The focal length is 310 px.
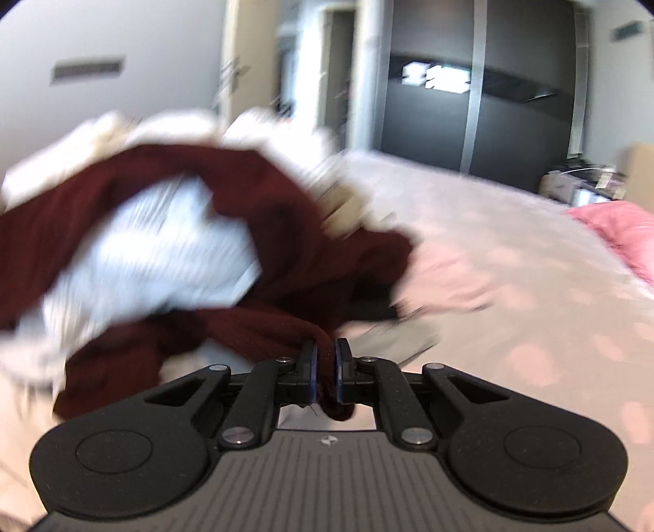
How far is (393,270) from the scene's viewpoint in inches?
14.03

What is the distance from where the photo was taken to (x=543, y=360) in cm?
29.5

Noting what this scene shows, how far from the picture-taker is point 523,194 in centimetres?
126.5

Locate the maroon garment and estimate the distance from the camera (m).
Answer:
(294, 229), 0.208 m

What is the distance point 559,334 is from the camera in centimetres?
34.1

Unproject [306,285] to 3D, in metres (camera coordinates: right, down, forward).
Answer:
(-0.018, 0.010, 0.239)

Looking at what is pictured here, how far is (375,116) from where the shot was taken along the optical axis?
2.17 meters

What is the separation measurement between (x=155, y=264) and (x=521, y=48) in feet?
8.82

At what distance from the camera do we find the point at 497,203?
980 millimetres

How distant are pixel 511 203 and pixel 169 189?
119.1cm

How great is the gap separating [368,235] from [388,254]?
34 mm

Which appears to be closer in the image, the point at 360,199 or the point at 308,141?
the point at 308,141

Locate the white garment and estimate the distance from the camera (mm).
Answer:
[155,254], 195 mm

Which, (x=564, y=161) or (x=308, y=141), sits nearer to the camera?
(x=308, y=141)

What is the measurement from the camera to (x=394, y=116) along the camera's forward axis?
2159 millimetres

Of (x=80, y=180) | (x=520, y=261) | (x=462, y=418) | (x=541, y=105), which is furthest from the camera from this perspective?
(x=541, y=105)

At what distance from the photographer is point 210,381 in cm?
8.1

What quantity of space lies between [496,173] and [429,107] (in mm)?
729

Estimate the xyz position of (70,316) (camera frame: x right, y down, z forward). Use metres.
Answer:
(-0.190, 0.032, 0.163)
